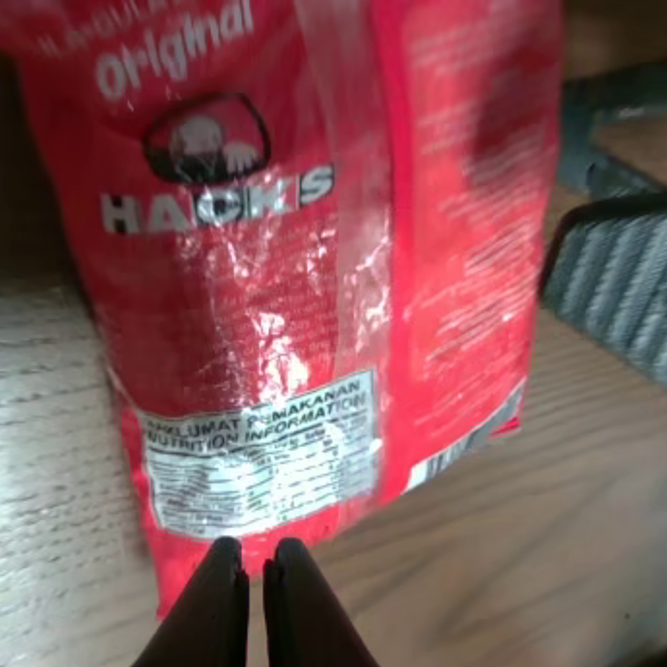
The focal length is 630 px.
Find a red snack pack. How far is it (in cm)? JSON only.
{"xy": [298, 144], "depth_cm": 8.6}
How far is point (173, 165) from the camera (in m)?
0.084
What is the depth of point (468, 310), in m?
0.119
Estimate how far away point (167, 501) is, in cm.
11.6
